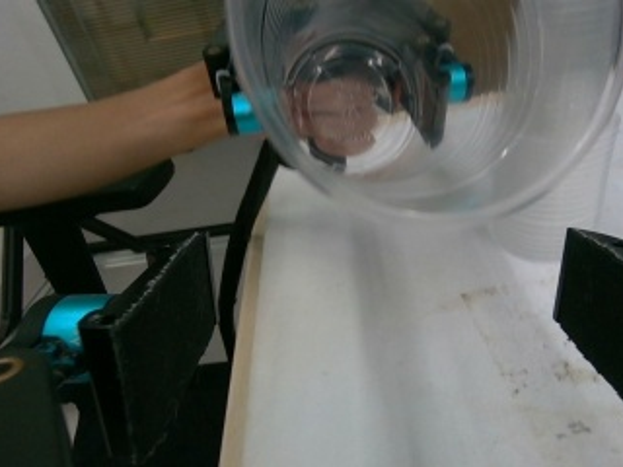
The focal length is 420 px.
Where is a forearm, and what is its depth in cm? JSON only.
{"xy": [32, 158], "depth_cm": 35.4}
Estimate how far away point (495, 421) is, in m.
0.20
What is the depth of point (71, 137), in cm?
34.9
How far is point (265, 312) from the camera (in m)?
0.29
